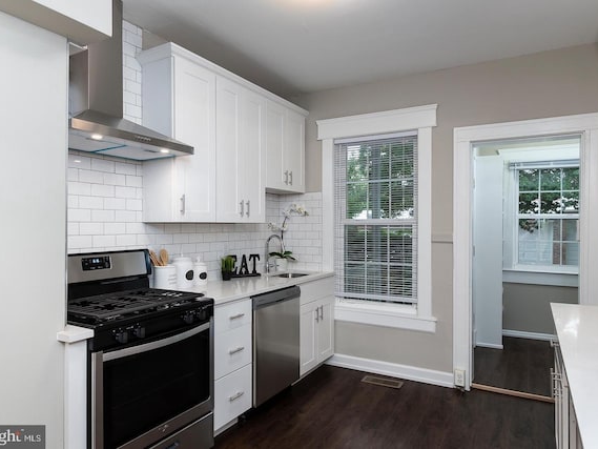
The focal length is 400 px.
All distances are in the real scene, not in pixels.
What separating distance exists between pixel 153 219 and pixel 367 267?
208 cm

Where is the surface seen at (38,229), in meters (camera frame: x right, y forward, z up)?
(-1.06, 1.66, -0.02)

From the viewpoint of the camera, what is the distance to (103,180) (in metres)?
2.57

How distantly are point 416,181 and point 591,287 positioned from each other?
61.7 inches

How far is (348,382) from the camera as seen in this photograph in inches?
139

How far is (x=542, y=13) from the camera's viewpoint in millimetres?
2532

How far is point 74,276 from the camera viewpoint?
2.34 meters

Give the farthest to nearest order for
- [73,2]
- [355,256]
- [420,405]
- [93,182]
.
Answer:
[355,256] → [420,405] → [93,182] → [73,2]

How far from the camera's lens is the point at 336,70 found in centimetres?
354

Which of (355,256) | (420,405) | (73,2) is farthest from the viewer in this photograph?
(355,256)

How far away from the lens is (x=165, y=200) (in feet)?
8.80

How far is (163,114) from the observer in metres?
2.64

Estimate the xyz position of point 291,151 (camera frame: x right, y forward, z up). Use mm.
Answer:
(-70, 3884, 700)

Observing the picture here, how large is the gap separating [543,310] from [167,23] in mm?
5057

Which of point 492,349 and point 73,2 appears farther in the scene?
point 492,349

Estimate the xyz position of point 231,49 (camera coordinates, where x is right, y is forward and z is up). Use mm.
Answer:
(-522, 3139, 1356)

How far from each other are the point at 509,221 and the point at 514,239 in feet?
0.79

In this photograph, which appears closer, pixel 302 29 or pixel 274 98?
pixel 302 29

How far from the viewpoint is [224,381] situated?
2565mm

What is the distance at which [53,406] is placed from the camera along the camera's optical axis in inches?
67.1

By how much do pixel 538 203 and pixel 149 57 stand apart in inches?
188

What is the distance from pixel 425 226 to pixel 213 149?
6.35ft

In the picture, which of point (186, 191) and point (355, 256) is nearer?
point (186, 191)
